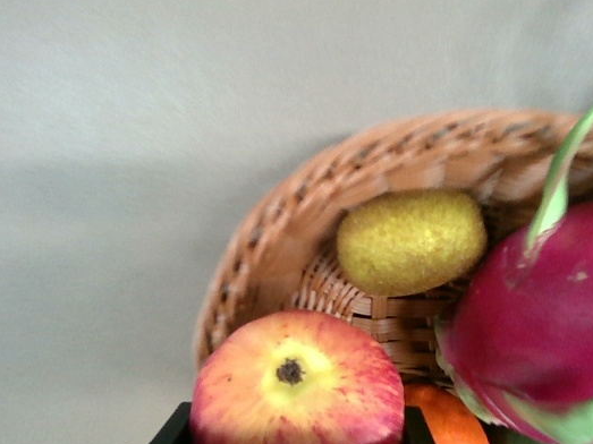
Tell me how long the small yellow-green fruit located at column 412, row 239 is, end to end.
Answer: close to 2.5 inches
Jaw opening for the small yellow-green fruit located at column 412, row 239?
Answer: Somewhere near 1.8 inches.
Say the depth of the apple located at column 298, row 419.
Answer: About 4.7 inches.
